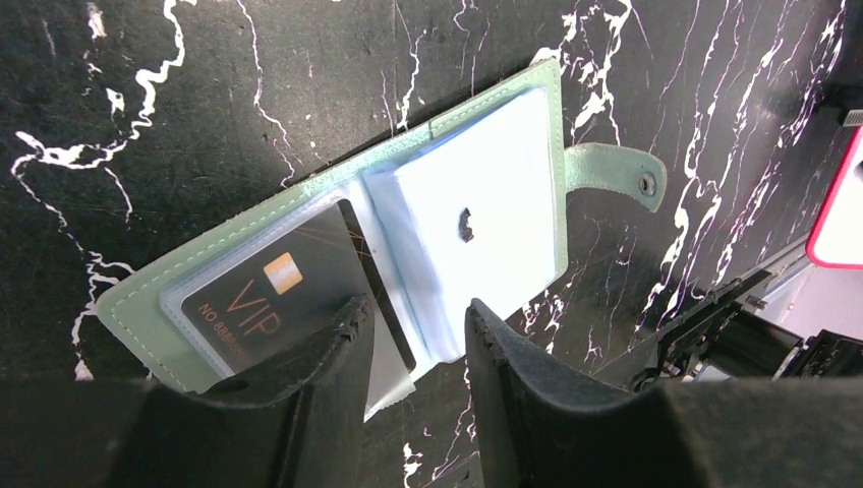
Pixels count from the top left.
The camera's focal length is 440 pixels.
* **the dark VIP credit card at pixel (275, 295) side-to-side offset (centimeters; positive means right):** -4.0
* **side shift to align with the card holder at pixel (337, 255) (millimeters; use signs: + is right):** -24
